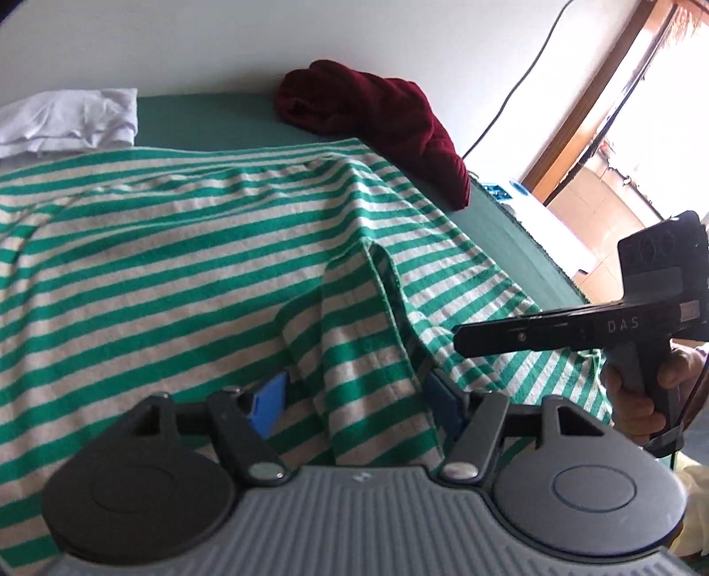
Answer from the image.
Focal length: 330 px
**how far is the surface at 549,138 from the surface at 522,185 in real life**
Approx. 10.2in

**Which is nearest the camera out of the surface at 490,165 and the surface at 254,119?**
The surface at 254,119

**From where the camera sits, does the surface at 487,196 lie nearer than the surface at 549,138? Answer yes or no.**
Yes

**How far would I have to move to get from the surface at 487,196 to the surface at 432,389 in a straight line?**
Approx. 16.4in

